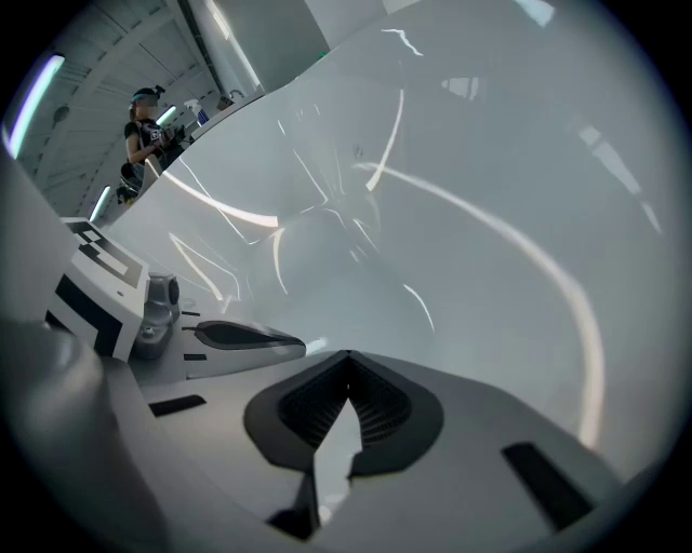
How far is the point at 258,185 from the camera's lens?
595 millimetres

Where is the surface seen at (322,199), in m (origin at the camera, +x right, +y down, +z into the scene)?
(-0.096, -0.284, 0.583)

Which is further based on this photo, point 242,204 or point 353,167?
point 242,204

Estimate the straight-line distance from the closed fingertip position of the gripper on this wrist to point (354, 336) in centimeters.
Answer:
22.3

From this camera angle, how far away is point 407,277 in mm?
294

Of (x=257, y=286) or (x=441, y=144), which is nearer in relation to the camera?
(x=441, y=144)

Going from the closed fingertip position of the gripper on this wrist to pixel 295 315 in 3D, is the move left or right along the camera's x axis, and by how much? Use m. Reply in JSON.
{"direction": "left", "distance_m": 0.123}

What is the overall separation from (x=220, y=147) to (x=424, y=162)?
2.670 ft

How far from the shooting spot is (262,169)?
0.568 m

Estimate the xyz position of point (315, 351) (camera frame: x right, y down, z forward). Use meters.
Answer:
(-0.069, 0.163, 0.322)

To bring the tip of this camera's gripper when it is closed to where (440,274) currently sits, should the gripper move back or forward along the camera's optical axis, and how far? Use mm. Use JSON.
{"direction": "forward", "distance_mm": 118}

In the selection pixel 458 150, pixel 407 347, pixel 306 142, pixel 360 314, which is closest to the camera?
pixel 458 150

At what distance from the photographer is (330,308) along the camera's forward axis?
36.8 cm

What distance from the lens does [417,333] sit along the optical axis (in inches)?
10.02

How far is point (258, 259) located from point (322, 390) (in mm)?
586

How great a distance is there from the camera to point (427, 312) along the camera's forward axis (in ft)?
0.833

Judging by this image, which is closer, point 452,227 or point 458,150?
point 458,150

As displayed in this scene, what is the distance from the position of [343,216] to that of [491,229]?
41.7 centimetres

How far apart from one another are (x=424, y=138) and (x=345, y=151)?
0.235 meters

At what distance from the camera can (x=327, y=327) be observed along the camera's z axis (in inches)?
13.71

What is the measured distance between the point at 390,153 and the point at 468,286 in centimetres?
22.8

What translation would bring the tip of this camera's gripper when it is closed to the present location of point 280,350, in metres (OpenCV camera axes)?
(-0.048, 0.010, 0.015)

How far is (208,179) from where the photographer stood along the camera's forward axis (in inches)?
20.04

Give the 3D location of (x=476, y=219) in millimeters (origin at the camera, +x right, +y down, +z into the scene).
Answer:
(145, -62, 152)

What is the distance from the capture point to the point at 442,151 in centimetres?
14.6

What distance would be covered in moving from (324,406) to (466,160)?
0.243 meters

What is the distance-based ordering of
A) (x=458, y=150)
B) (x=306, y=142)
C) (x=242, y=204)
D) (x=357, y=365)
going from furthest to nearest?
(x=242, y=204), (x=306, y=142), (x=458, y=150), (x=357, y=365)
